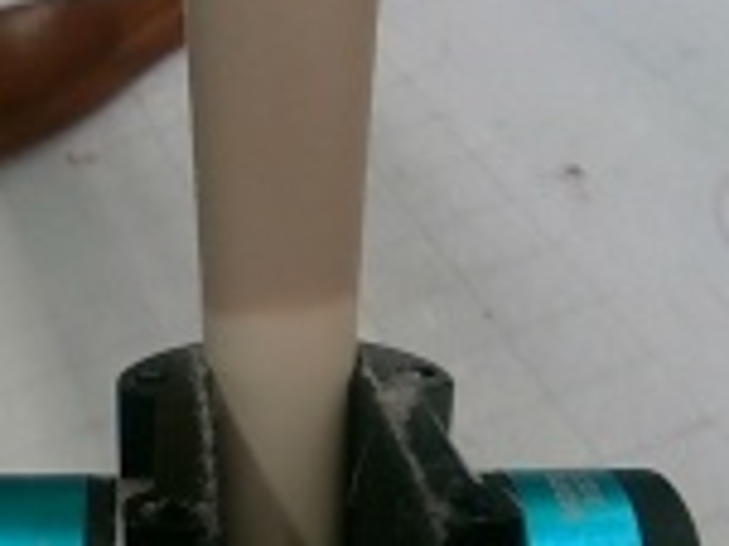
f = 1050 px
- At what distance from the camera does the spot at pixel 499,374 appear?
- approximately 24.0 cm
- What's the distance from my viewpoint to the spot at pixel 403,335?
- approximately 24.9 cm
- Work out how far the spot at pixel 345,301 is from the camera's viewpoint.
- approximately 8.4 cm
- If I'm looking through this camera, how far away is the spot at pixel 721,123?
- approximately 29.2 cm
- Give me the range from the camera to the spot at pixel 60,128.
- approximately 31.2 cm
- Which is more close to camera, the spot at pixel 287,393 or the spot at pixel 504,301?
- the spot at pixel 287,393
